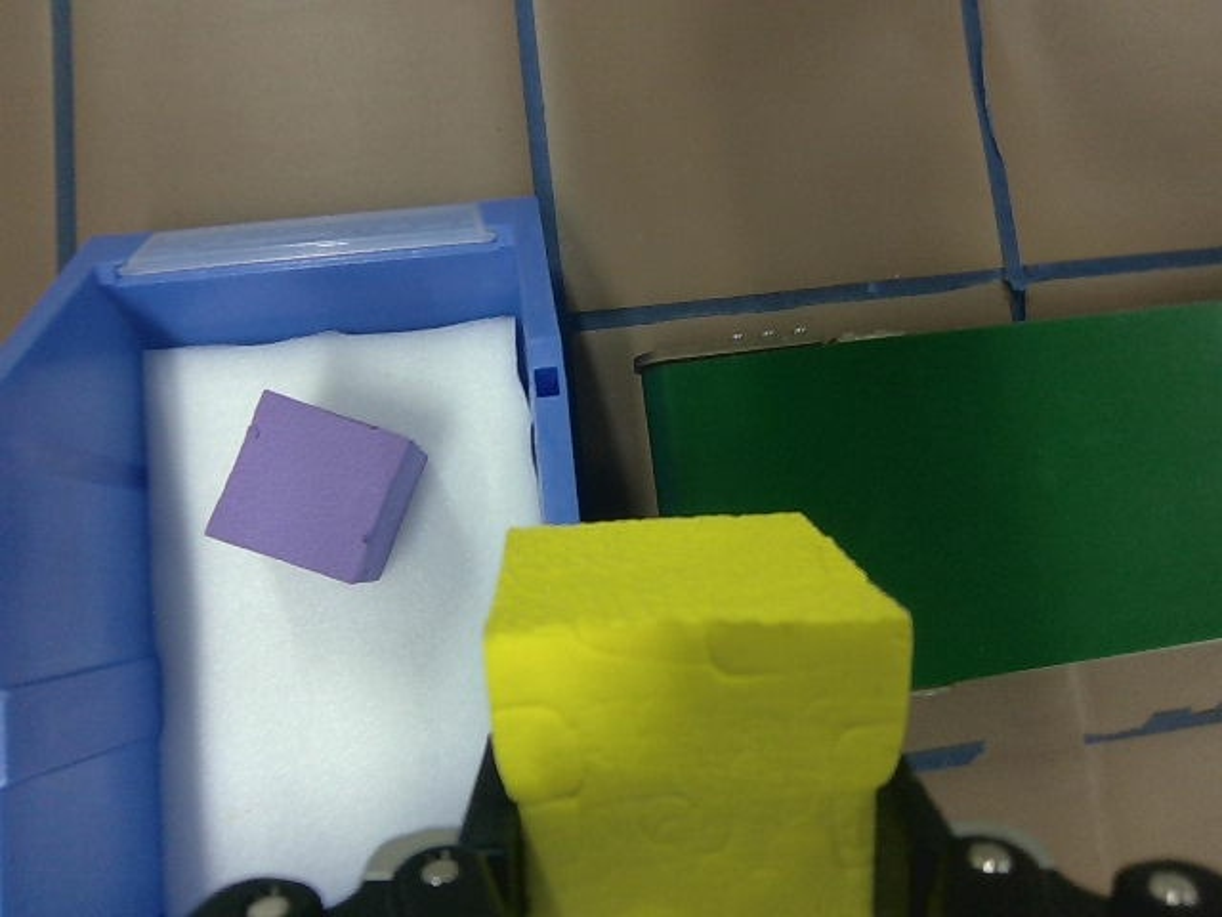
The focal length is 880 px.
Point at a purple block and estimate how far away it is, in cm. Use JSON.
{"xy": [319, 486], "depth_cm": 33.4}
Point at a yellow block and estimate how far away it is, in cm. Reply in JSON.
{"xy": [697, 677], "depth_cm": 12.1}
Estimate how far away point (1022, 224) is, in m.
0.460
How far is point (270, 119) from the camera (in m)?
0.432
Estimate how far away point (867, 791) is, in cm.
12.5
